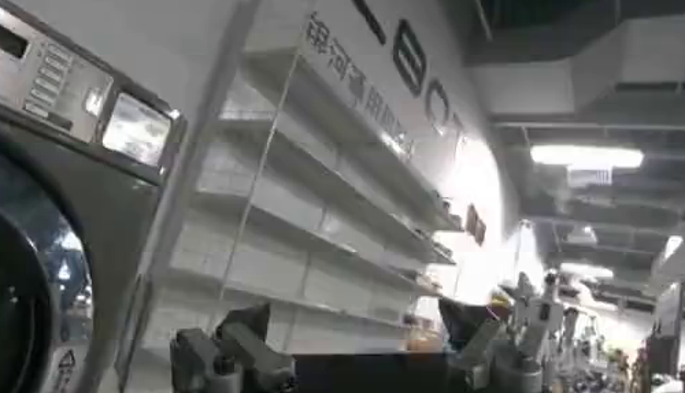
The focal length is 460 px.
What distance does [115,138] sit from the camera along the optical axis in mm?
677

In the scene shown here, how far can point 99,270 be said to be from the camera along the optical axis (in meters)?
0.69

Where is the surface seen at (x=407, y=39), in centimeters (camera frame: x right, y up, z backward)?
(51.3, 124.1, -361.1)

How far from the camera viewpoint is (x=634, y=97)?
5.49 metres

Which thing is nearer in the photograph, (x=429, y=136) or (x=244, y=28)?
(x=244, y=28)

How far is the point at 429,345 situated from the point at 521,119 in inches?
123.54

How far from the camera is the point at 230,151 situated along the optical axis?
6.314 ft

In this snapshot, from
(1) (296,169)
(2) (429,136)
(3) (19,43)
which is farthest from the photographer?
(2) (429,136)

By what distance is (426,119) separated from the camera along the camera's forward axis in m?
4.15

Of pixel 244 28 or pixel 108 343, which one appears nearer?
pixel 108 343

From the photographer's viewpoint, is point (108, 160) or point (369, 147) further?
point (369, 147)

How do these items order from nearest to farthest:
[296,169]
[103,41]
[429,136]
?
[103,41]
[296,169]
[429,136]

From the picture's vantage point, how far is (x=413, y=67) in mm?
3752

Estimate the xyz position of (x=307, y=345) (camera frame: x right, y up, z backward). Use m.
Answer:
(-0.215, -0.915, -2.761)

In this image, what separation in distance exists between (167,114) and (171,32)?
1175 millimetres

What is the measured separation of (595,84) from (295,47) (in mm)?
4491

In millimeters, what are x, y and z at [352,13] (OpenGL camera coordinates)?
(64, 1154, -2881)

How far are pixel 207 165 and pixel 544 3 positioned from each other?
437.7cm

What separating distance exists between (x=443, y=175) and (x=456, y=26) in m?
1.49

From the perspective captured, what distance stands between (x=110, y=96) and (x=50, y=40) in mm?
106

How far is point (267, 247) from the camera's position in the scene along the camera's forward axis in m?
2.35

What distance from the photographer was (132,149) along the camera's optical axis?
705mm

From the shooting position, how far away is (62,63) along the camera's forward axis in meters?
0.59
